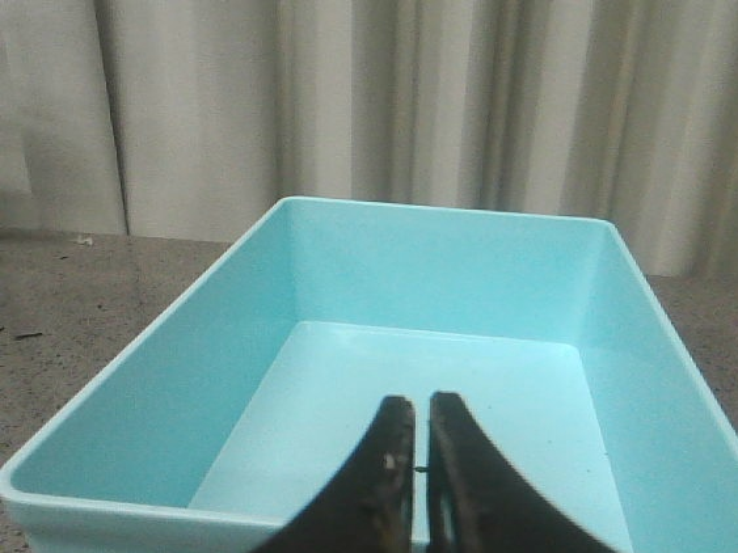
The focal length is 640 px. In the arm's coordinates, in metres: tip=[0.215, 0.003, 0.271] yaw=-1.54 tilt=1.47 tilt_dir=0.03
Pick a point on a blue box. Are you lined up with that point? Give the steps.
Blue box: pixel (157, 433)
Where the gripper would land if lowered vertically: below the image
Offset right in the image ≈ -0.101 m
Offset up in the image ≈ 0.137 m
Image right, in the arm's axes = (cos(yaw), sin(yaw)) = (cos(-1.54), sin(-1.54)) = (0.031, -1.000)
Image up, in the arm's axes = (-sin(yaw), cos(yaw)) = (1.000, 0.031)
Move = offset right × image right + offset up × image up = -0.101 × (0.031, -1.000) + 0.137 × (1.000, 0.031) = (0.134, 0.105) m
New position = tip + move = (0.215, 0.003) + (0.134, 0.105) = (0.349, 0.108) m
Length of the move = √(0.134² + 0.105²) = 0.170 m
Lined up (within 0.02 m)? 0.170 ≥ 0.02, so no
